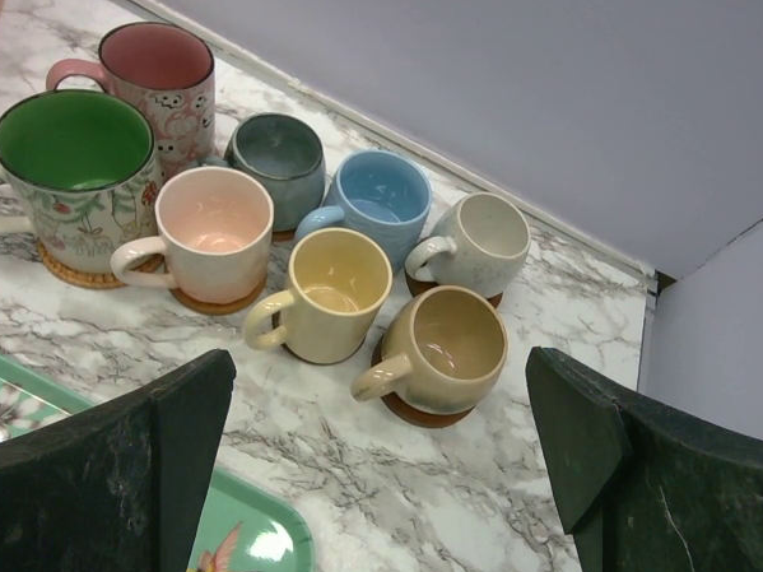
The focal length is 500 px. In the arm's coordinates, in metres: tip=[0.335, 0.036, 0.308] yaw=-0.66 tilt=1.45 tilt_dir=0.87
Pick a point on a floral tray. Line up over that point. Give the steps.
Floral tray: at (251, 531)
Going straight down, the gripper lands at: (281, 509)
Gap right in the picture ≈ -0.019 m
Gap up in the picture ≈ -0.013 m
Picture right, in the arm's axes = (cos(yaw), sin(yaw)) = (cos(-0.66), sin(-0.66)) = (0.790, -0.613)
Picture up, in the arm's axes = (-sin(yaw), cos(yaw)) = (0.613, 0.790)
Move = gap right · picture right + gap up · picture up = -0.019 · (0.790, -0.613) + (-0.013) · (0.613, 0.790) = (-0.023, 0.001) m
Goal = tip + move = (0.335, 0.036) + (-0.023, 0.001) = (0.312, 0.037) m
Length of the move = √((-0.023)² + 0.001²) = 0.023 m
Lined up before the move (within 0.02 m)? 0.023 ≥ 0.02, so no
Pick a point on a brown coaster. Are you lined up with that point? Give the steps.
Brown coaster: at (82, 279)
Going straight down, the gripper lands at: (281, 509)
Gap right in the picture ≈ -0.187 m
Gap up in the picture ≈ 0.177 m
Picture right, in the arm's axes = (cos(yaw), sin(yaw)) = (cos(-0.66), sin(-0.66)) = (0.790, -0.613)
Picture up, in the arm's axes = (-sin(yaw), cos(yaw)) = (0.613, 0.790)
Move = gap right · picture right + gap up · picture up = -0.187 · (0.790, -0.613) + 0.177 · (0.613, 0.790) = (-0.039, 0.254) m
Goal = tip + move = (0.335, 0.036) + (-0.039, 0.254) = (0.296, 0.290) m
Length of the move = √((-0.039)² + 0.254²) = 0.257 m
Lined up (within 0.02 m)? 0.257 ≥ 0.02, so no
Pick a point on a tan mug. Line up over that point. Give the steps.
Tan mug: at (333, 296)
Going straight down, the gripper lands at: (281, 509)
Gap right in the picture ≈ 0.026 m
Gap up in the picture ≈ 0.186 m
Picture right, in the arm's axes = (cos(yaw), sin(yaw)) = (cos(-0.66), sin(-0.66)) = (0.790, -0.613)
Picture up, in the arm's axes = (-sin(yaw), cos(yaw)) = (0.613, 0.790)
Move = gap right · picture right + gap up · picture up = 0.026 · (0.790, -0.613) + 0.186 · (0.613, 0.790) = (0.135, 0.131) m
Goal = tip + move = (0.335, 0.036) + (0.135, 0.131) = (0.470, 0.167) m
Length of the move = √(0.135² + 0.131²) = 0.188 m
Lined up before the move (within 0.02 m)? 0.188 ≥ 0.02, so no
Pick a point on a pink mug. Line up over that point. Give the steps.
Pink mug: at (154, 64)
Going straight down, the gripper lands at: (281, 509)
Gap right in the picture ≈ -0.158 m
Gap up in the picture ≈ 0.344 m
Picture right, in the arm's axes = (cos(yaw), sin(yaw)) = (cos(-0.66), sin(-0.66)) = (0.790, -0.613)
Picture up, in the arm's axes = (-sin(yaw), cos(yaw)) = (0.613, 0.790)
Move = gap right · picture right + gap up · picture up = -0.158 · (0.790, -0.613) + 0.344 · (0.613, 0.790) = (0.086, 0.369) m
Goal = tip + move = (0.335, 0.036) + (0.086, 0.369) = (0.421, 0.405) m
Length of the move = √(0.086² + 0.369²) = 0.379 m
Lined up before the move (within 0.02 m)? 0.379 ≥ 0.02, so no
